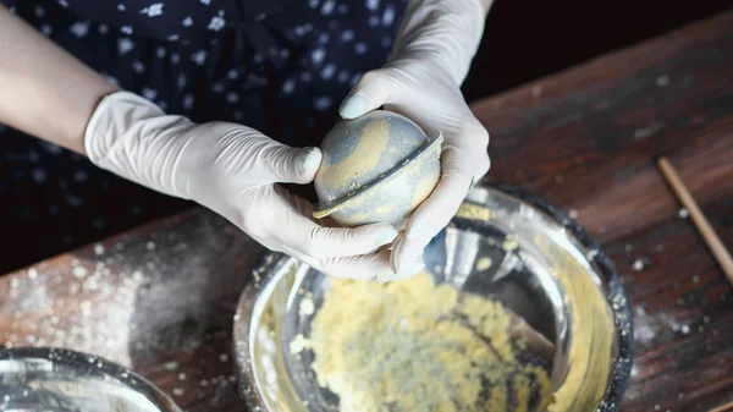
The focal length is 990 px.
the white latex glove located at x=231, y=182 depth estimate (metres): 0.537
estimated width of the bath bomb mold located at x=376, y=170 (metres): 0.075
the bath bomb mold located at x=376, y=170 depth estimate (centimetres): 48.5
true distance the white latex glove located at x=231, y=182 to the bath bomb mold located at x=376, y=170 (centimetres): 9.5
